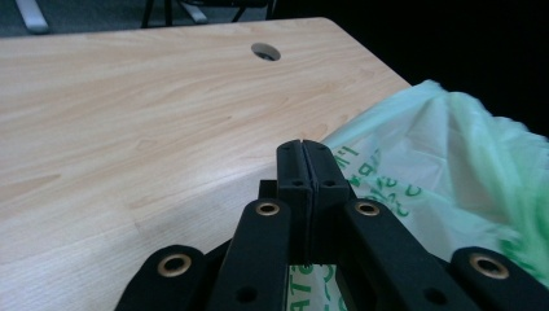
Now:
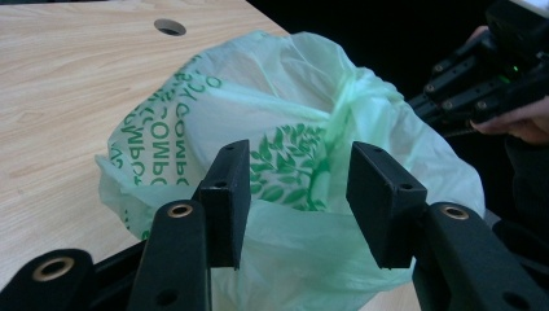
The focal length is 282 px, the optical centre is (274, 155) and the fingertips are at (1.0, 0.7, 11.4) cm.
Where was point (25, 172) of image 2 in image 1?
[141, 204]
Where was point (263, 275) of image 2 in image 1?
out of view
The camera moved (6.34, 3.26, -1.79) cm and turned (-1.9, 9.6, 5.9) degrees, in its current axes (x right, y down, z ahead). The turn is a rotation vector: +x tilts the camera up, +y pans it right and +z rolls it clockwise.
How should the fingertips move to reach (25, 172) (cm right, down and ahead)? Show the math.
Same point in image 1: (141, 204)
Lens distortion: small
Without the rotation = (141, 204) rotated by (1.9, -9.6, -5.9) degrees = (85, 216)
Parallax in x = 85 − 25 = 60 px
Pixels from centre = 85 − 274 = -189 px
Depth = (focal length × move right − pixels from centre × move ahead) / parallax = (282 × 6.34 − (-189) × (-1.79)) / 60 = (1787.88 − 338.31) / 60 = 1449.57 / 60 = 24.2 cm
Right of the camera ≈ -21.6 cm
Down from the camera ≈ 1.5 cm
From the fingertips = (right, down, depth) − fingertips = (-21.6, 1.5, 24.2) − (1.0, 0.7, 11.4) = (-22.6, 0.8, 12.8) cm
If I closed now, would that point be between the fingertips? no
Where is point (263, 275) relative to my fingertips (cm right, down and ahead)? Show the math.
Same point in image 1: out of view, so can't triangulate
Depth by eye ≈ 10.9 cm
Right of the camera = (x − centre x) × depth / focal length = (263 − 274) × 10.9 / 282 = -0.4 cm
Down from the camera = (y − centre y) × depth / focal length = (275 − 155) × 10.9 / 282 = 4.6 cm
From the fingertips = (right, down, depth) − fingertips = (-0.4, 4.6, 10.9) − (1.0, 0.7, 11.4) = (-1.4, 3.9, -0.5) cm
If I closed now, would that point be between the fingertips? no
